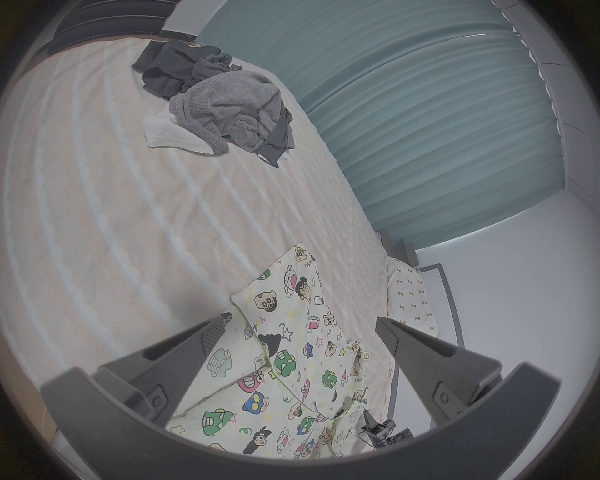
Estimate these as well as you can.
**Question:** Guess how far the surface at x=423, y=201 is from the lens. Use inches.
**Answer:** Roughly 47.3 inches.

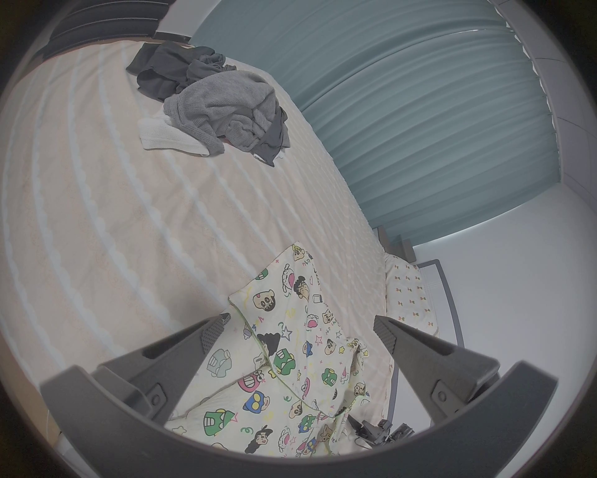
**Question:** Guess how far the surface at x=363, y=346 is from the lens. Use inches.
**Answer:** Roughly 19.0 inches.

